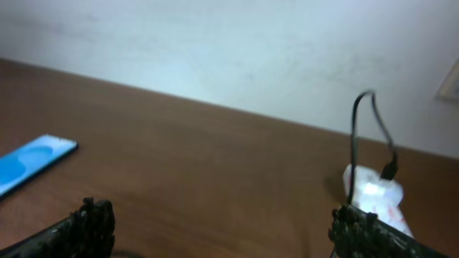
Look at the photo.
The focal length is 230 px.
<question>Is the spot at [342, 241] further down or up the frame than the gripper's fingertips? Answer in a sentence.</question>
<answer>In the frame, the spot at [342, 241] appears further down.</answer>
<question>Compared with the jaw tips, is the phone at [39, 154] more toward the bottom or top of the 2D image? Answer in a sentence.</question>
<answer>The phone at [39, 154] is closer to the top edge than the jaw tips.</answer>
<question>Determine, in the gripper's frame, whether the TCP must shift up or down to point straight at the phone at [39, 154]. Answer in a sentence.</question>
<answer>Move the gripper down.</answer>
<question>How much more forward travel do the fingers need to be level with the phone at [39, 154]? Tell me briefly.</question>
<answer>Something like 0.247m.</answer>
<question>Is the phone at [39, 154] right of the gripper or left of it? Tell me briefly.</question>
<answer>Left!</answer>
